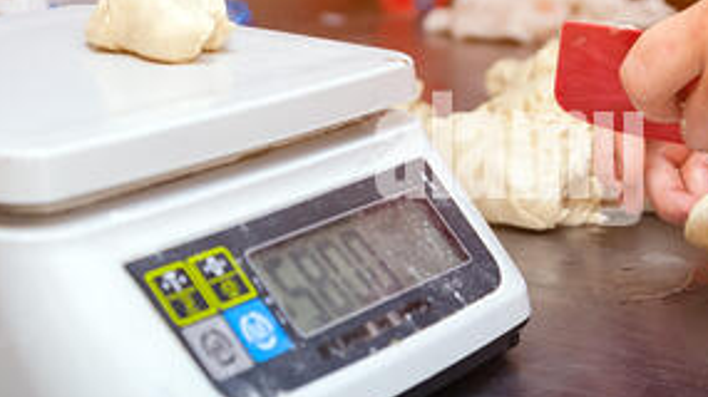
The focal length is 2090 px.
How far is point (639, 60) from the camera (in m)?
1.122
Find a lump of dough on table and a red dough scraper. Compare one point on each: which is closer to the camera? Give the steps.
Lump of dough on table: pixel (522, 150), depth ~ 132.0 cm
Red dough scraper: pixel (602, 78), depth ~ 117.5 cm
Depths: 117.5 < 132.0
Closer to the camera: red dough scraper
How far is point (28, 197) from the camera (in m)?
0.927
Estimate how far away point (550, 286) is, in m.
1.234
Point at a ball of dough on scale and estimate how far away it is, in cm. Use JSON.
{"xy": [160, 1], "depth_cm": 106.2}
